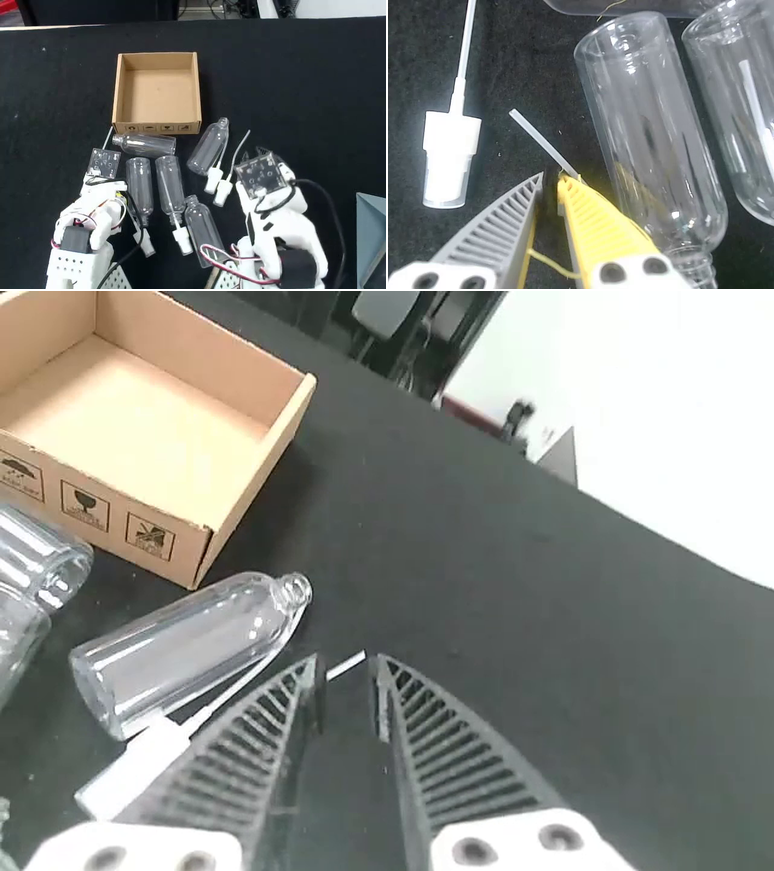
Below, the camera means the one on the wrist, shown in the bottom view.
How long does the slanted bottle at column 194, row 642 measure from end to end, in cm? About 12.2 centimeters.
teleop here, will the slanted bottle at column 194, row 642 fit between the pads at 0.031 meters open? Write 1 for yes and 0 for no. 0
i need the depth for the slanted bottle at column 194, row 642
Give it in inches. Around 9.3 inches.
